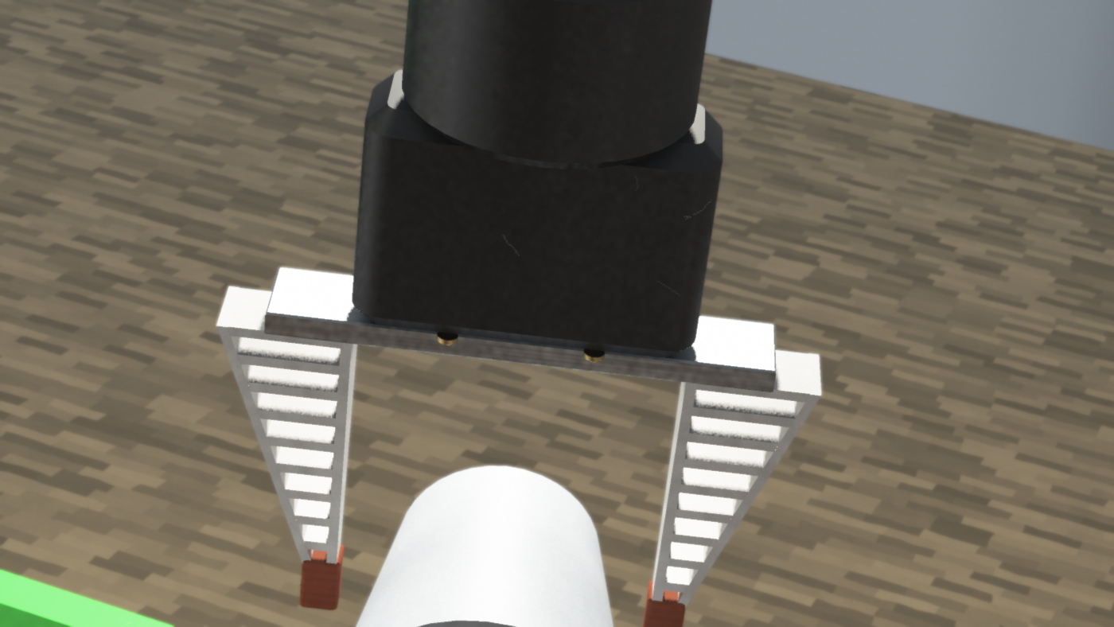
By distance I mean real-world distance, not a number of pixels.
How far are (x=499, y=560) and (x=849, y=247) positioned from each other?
3.718 meters

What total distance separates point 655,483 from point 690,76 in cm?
294.1

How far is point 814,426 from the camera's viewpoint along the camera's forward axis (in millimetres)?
3720

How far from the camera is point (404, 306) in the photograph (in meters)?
0.614

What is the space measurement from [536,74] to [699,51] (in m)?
0.041

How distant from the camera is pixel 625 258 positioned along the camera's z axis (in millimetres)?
605

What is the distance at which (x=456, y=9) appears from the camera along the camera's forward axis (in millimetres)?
565

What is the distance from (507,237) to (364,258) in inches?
1.31

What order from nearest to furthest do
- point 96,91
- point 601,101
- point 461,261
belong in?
point 601,101 → point 461,261 → point 96,91

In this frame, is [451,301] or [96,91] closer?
[451,301]

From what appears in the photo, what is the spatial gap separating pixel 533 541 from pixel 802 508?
285.4cm

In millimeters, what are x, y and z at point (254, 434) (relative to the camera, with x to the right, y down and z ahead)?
(-393, 156, 3499)

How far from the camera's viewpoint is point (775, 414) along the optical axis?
633 millimetres

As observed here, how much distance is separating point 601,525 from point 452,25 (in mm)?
2840

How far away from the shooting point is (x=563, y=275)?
60.8 centimetres

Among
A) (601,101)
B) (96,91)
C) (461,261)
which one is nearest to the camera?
(601,101)

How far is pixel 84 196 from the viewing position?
414.7 centimetres

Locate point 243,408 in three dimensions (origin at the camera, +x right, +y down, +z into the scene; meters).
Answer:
(-0.414, 0.125, 3.561)

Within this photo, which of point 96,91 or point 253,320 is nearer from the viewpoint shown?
point 253,320

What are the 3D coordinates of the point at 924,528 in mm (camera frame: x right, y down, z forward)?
(474, 278, 3485)

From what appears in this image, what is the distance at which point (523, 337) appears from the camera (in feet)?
2.030

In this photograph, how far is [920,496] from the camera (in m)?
3.568
